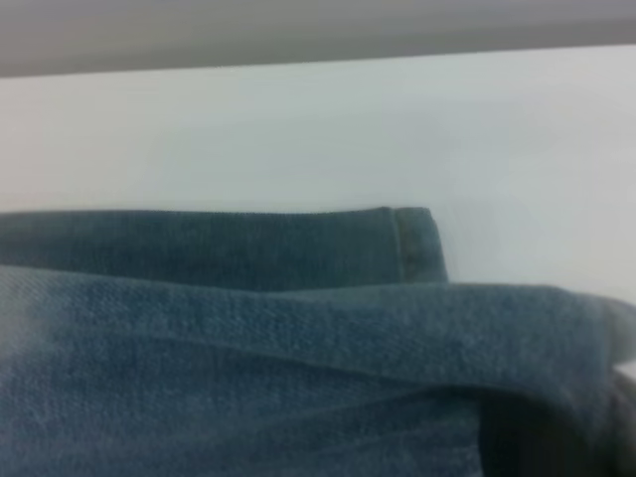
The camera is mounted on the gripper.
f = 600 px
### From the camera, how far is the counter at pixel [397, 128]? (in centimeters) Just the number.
30.3

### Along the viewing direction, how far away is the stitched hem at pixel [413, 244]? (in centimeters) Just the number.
27.1

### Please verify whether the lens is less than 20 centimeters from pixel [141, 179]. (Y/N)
N.

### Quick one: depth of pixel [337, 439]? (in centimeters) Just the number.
23.2

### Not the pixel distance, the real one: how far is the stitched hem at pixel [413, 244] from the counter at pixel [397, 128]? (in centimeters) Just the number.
6.6

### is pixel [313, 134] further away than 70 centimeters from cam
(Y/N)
N.

